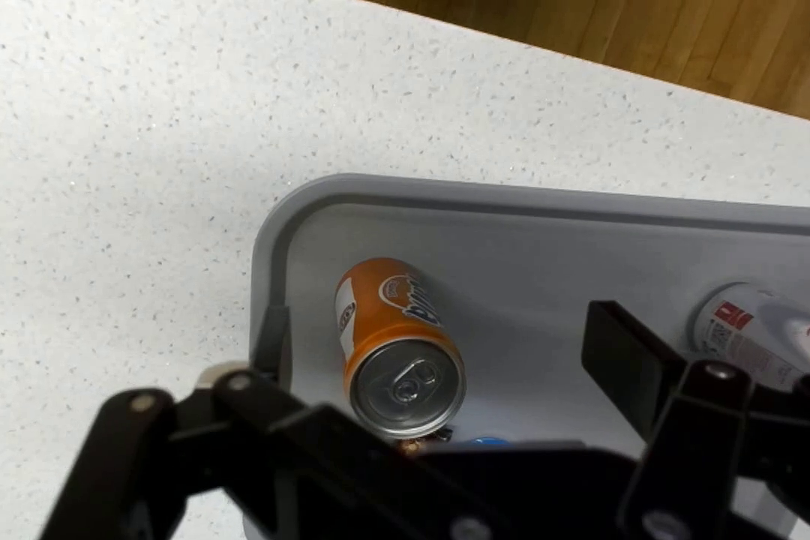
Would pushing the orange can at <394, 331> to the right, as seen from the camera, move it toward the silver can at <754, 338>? yes
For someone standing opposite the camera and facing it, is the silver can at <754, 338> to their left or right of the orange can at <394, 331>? left
